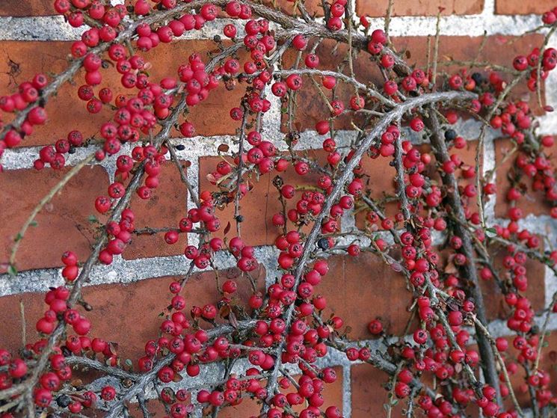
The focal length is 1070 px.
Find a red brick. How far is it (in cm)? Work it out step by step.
Position in the image: (415, 57)
Opposite edges: (298, 91), (540, 40)
Size in the image = sqrt((540 - 298)**2 + (91 - 40)**2) = 247 px
Actual size ~ 21.0 cm
Depth = focal length * actual size / size in the image = 1070 * 21.0 / 247 = 91.0 cm
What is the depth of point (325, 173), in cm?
85.6
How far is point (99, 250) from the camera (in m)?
0.763
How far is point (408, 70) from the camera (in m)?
0.882
